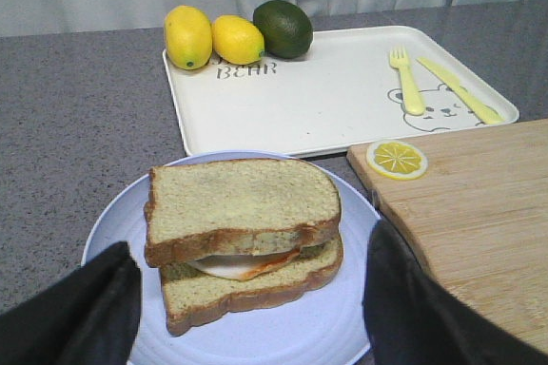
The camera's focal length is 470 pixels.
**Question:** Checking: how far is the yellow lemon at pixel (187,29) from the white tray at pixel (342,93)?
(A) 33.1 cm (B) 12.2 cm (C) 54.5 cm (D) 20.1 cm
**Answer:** D

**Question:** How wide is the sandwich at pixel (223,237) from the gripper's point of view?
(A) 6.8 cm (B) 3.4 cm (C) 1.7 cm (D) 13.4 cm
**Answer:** D

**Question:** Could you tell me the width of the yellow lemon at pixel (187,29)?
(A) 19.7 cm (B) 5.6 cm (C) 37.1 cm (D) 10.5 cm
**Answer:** B

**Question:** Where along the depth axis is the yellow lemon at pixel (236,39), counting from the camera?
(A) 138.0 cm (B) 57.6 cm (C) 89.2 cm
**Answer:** B

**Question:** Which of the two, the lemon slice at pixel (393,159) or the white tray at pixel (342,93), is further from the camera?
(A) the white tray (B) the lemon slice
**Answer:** A

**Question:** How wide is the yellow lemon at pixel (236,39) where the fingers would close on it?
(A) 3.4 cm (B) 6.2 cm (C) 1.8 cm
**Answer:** B

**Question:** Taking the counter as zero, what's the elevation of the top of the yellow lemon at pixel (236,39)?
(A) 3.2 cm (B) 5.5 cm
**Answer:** B

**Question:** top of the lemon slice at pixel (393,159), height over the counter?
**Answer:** 2.0 cm

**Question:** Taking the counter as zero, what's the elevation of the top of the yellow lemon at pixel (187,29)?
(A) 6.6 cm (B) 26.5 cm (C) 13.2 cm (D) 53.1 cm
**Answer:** A

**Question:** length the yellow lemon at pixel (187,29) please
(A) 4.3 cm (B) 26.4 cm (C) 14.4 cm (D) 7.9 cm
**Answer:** D

